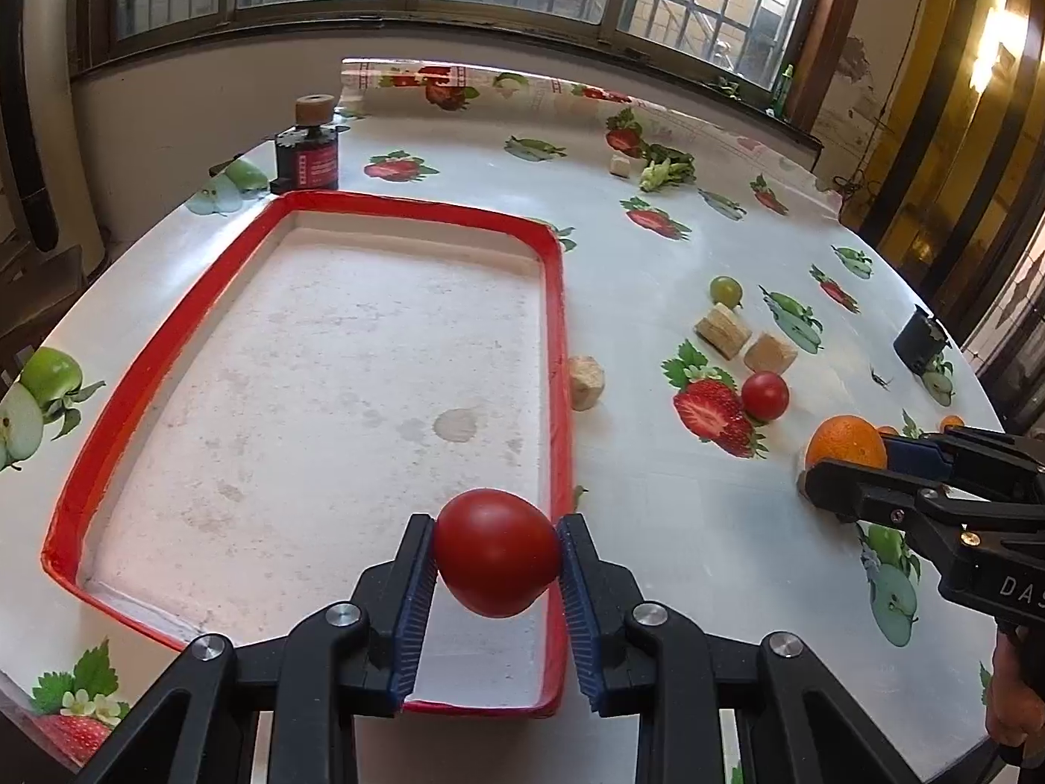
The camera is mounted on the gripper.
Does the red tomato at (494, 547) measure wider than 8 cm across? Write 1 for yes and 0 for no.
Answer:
0
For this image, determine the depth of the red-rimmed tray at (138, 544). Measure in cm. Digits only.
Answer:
14.7
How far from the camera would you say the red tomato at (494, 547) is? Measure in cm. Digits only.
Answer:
10.4
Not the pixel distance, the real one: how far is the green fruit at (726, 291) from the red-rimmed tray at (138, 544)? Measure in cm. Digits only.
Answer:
41.0
